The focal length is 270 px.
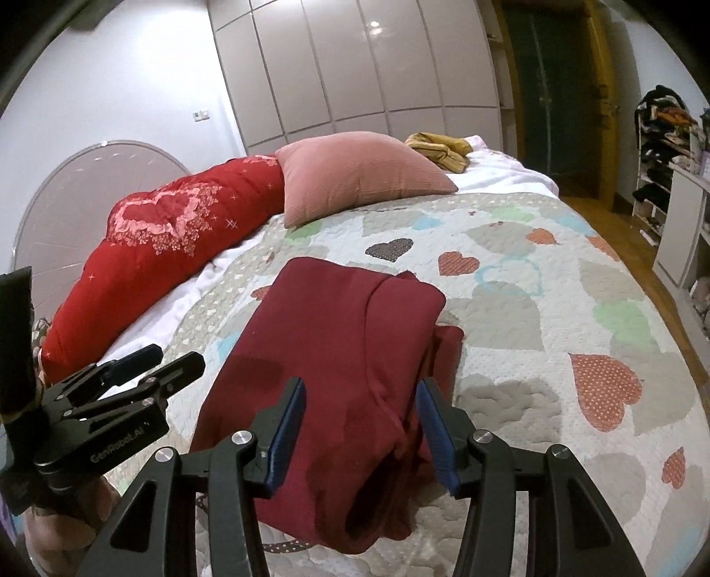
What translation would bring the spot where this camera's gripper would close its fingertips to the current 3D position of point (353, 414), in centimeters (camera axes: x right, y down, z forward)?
(-0.3, 2.8, 4.1)

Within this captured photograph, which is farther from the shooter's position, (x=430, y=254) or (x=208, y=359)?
(x=430, y=254)

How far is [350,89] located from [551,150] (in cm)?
220.6

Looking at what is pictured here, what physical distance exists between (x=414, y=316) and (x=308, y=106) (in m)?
2.217

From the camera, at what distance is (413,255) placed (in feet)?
1.322

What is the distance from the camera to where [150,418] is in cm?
9.8

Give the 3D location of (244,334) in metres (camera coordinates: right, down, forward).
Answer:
(-0.109, 0.019, 0.251)

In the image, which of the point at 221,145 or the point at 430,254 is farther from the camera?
the point at 221,145

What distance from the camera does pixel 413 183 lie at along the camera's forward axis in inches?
22.48

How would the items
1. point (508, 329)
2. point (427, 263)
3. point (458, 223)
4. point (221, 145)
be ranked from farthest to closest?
point (221, 145), point (458, 223), point (427, 263), point (508, 329)

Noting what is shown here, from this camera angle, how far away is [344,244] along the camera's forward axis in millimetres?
490

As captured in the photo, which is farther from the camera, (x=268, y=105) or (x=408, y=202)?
(x=268, y=105)

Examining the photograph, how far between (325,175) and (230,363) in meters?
0.463

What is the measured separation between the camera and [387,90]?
148.0 centimetres

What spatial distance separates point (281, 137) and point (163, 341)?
2.154 metres

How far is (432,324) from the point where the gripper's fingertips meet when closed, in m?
0.098

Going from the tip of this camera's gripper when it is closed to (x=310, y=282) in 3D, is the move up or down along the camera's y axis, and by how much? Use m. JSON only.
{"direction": "up", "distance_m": 0.070}

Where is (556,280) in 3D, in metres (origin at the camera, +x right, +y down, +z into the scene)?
(0.264, -0.046, 0.291)

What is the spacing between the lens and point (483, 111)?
1.420 meters

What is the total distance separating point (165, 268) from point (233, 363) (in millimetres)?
399

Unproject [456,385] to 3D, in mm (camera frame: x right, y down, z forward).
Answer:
(90, 64, 228)

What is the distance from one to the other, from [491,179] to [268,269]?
63.5 centimetres

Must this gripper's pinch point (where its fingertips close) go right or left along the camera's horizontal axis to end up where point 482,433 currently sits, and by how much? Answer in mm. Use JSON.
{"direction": "right", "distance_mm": 39}

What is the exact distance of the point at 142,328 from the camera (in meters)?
0.419

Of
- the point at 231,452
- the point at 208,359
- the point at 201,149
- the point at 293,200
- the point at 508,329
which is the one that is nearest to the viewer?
the point at 231,452

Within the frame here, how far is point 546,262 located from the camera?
318mm

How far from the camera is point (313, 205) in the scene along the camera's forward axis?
538 millimetres
